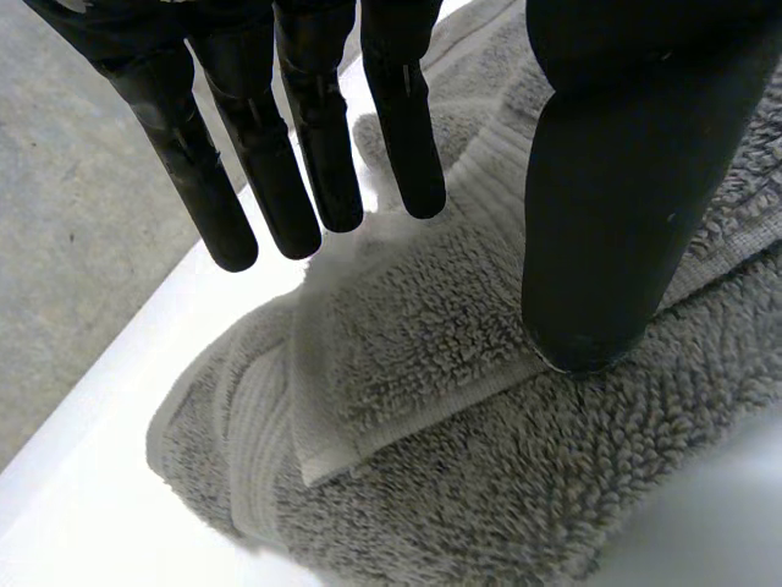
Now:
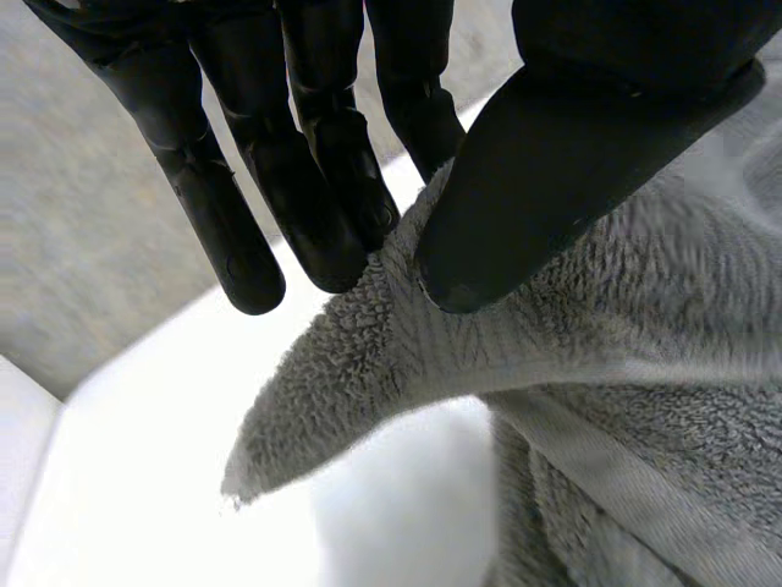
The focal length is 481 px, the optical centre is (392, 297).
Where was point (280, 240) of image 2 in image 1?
[153, 292]
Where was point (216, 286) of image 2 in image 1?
[88, 372]
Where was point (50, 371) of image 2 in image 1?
out of view
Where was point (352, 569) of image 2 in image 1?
out of view
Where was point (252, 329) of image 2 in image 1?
[130, 410]
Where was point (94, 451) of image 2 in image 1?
out of view
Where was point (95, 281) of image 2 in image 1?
out of view
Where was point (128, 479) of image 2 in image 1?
out of view
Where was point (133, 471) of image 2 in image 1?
out of view
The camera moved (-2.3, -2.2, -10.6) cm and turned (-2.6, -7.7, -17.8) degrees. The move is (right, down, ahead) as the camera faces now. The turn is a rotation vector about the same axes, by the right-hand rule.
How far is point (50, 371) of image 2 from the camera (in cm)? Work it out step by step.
Same point in image 1: out of view, so can't triangulate
Estimated depth ≈ 62.3 cm
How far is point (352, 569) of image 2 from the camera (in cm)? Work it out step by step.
Same point in image 1: out of view, so can't triangulate
Estimated depth ≈ 24.7 cm
